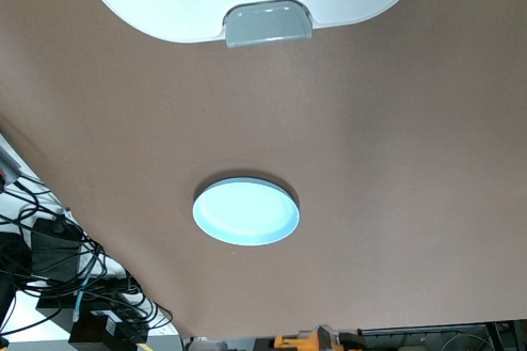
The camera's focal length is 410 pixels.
1. I'm curious how long the green-and-grey component @ (281, 20) is.
It comes to about 6.3 centimetres.
2. How far into the scene is the green-and-grey component @ (281, 20), counting from the camera?
About 30.4 centimetres.
